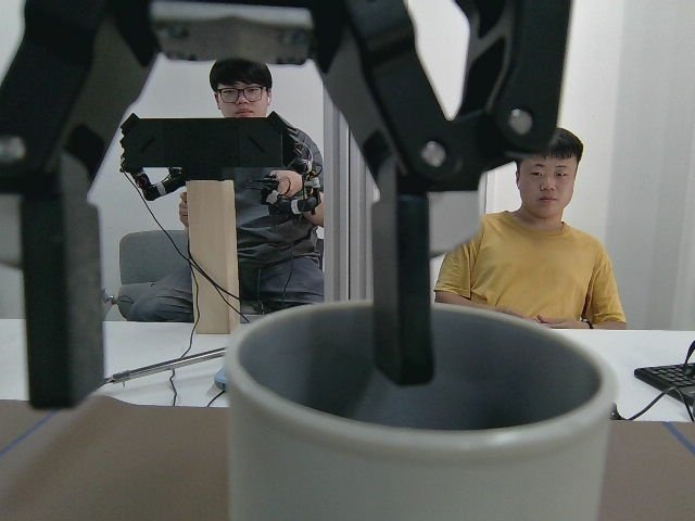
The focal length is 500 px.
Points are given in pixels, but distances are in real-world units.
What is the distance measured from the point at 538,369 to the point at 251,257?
60.72 inches

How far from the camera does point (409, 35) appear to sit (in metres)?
0.106

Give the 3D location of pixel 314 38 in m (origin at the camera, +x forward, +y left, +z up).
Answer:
(0.112, 0.008, 0.049)

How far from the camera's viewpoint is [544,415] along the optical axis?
13.1 cm

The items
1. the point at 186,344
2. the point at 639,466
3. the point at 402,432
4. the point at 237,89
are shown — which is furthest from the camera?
the point at 237,89

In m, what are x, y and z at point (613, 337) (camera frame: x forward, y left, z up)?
(1.262, -0.664, -0.197)

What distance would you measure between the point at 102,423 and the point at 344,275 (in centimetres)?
36.5

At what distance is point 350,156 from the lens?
1.918 feet

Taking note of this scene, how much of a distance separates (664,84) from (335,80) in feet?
9.188

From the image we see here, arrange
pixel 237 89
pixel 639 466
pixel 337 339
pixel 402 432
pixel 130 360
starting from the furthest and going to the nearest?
pixel 237 89
pixel 130 360
pixel 639 466
pixel 337 339
pixel 402 432

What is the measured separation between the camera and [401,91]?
10.7 centimetres

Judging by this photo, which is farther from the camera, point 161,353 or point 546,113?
point 161,353

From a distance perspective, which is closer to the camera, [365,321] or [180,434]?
[365,321]

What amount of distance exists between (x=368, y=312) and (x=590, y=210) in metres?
2.630

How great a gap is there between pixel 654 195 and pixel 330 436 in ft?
9.258

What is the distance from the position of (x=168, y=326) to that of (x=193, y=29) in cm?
135.8

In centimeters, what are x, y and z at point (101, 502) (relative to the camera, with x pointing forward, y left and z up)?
(49.3, 24.3, -24.0)

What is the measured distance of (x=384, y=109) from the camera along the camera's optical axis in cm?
10.6

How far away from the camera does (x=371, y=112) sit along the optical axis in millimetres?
110

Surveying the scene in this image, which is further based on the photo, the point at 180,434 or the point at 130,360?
the point at 130,360

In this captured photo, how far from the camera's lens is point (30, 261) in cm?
10.5

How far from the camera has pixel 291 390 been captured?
0.141 metres

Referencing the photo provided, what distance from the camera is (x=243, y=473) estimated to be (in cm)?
9.5
